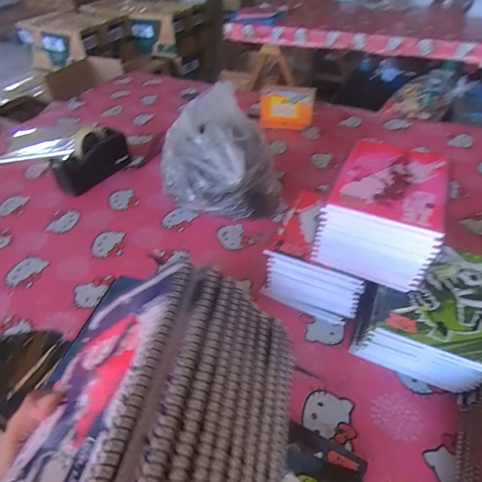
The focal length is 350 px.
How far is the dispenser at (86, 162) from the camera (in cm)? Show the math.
Endpoints: (56, 182), (125, 137)
Physical size ≈ 22.0 cm
Apparent size = √((125 - 56)² + (182 - 137)²) = 82 px
Depth = focal length × physical size / apparent size = 350 × 22.0 / 82 = 93.9 cm
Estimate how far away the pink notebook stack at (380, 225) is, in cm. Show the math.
Endpoints: (407, 149), (365, 280)
Physical size ≈ 21.9 cm
Apparent size = √((407 - 365)² + (280 - 149)²) = 138 px
Depth = focal length × physical size / apparent size = 350 × 21.9 / 138 = 55.5 cm
